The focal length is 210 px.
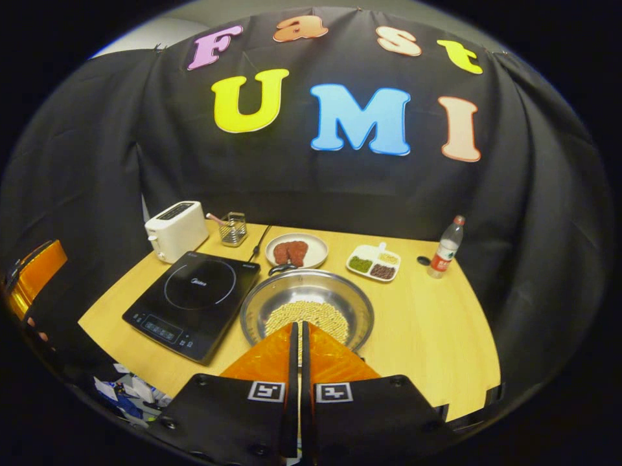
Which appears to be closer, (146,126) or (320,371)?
(320,371)

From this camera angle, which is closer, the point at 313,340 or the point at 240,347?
the point at 313,340

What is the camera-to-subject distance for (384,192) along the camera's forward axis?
0.777 meters

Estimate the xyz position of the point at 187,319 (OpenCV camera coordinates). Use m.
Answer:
(-0.265, 0.211, 0.355)

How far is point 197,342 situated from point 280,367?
1.134 ft

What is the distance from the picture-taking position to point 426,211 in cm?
77.6

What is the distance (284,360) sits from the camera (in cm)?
8.8

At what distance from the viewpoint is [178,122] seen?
0.692 m

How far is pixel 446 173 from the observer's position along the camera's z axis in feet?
2.245

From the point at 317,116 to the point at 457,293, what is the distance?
33.40 inches

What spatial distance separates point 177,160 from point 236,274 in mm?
734

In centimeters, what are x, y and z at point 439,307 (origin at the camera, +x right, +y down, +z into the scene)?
(36.6, 23.3, 47.0)

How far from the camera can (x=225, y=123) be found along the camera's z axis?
2.278ft

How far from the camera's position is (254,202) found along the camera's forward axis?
2.857 feet

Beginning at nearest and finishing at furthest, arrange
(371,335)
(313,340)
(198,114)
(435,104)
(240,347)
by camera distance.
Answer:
(313,340), (240,347), (371,335), (435,104), (198,114)

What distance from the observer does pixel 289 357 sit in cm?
9.1

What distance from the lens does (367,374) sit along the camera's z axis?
2.92 inches

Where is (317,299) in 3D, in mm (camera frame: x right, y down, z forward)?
(18, 190, 496)

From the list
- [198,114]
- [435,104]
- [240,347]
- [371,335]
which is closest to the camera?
[240,347]

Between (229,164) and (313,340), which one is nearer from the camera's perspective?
(313,340)

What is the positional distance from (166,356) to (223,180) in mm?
788

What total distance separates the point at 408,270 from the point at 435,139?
582 mm

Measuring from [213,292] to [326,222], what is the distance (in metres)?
0.568
